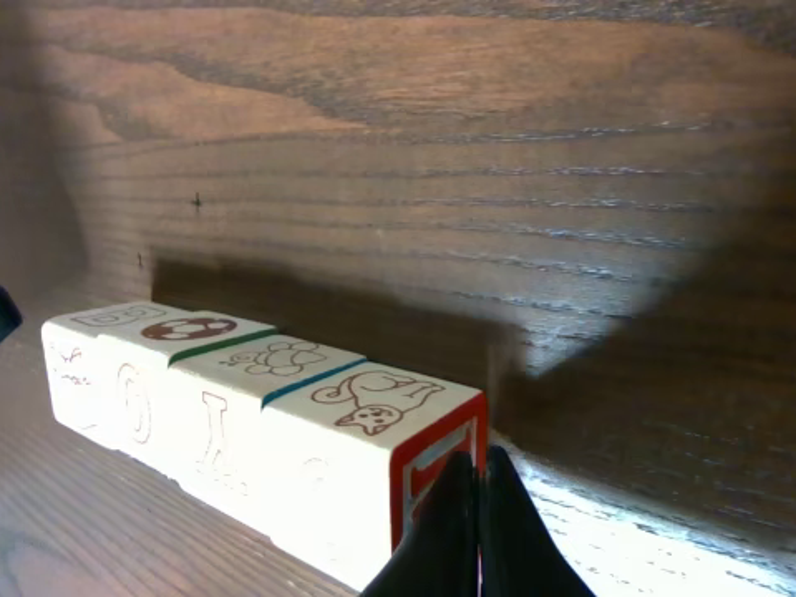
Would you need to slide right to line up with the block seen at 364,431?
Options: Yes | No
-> No
